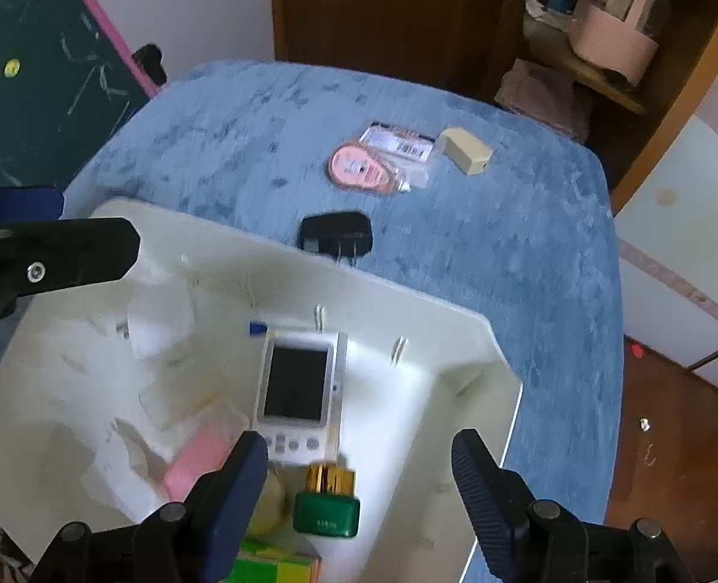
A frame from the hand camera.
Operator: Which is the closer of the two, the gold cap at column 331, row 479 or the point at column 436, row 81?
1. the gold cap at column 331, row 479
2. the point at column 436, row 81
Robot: 1. the gold cap at column 331, row 479
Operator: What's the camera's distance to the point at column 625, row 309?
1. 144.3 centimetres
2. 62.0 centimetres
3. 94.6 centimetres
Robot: 3. 94.6 centimetres
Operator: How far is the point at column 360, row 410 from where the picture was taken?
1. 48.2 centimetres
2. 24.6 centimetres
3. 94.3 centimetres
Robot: 2. 24.6 centimetres
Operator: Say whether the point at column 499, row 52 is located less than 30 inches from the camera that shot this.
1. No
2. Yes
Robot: 1. No
